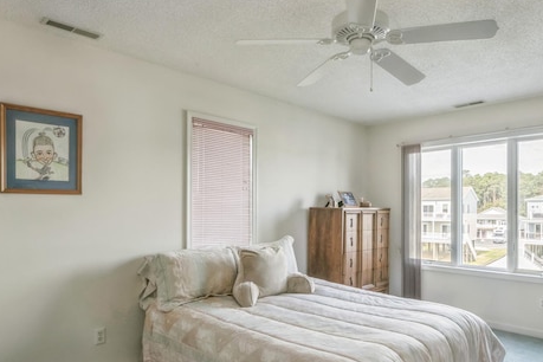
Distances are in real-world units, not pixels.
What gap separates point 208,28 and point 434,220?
3592mm

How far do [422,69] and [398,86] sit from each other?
48 centimetres

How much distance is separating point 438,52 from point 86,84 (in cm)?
272

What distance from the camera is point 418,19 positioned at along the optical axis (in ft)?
7.96

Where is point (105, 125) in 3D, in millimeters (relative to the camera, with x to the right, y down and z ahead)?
(-1285, -425, 3138)

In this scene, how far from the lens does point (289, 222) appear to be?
4.41 meters

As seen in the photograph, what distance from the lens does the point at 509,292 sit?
398 cm

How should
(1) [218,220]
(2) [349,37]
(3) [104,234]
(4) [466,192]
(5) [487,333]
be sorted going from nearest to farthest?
(2) [349,37] → (5) [487,333] → (3) [104,234] → (1) [218,220] → (4) [466,192]

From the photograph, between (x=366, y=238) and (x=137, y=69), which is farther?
(x=366, y=238)

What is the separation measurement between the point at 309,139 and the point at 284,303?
241 cm

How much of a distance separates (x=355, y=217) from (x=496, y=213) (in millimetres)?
1636

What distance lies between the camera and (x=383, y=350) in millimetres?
1867

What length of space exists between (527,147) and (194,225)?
3.66 m

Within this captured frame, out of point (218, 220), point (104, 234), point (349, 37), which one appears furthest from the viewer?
point (218, 220)

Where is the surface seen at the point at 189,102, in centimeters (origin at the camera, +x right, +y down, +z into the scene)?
(-74, -72, 364)

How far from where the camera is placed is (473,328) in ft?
7.82

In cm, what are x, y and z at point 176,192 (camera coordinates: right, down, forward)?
(-84, 11, 350)

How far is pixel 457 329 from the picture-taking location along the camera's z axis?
2259mm

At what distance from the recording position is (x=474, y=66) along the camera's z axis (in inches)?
124

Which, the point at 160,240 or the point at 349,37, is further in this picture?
the point at 160,240

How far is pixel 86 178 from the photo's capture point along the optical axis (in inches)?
119

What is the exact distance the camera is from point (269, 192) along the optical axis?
13.9 ft

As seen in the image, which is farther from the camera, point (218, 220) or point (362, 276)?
point (362, 276)
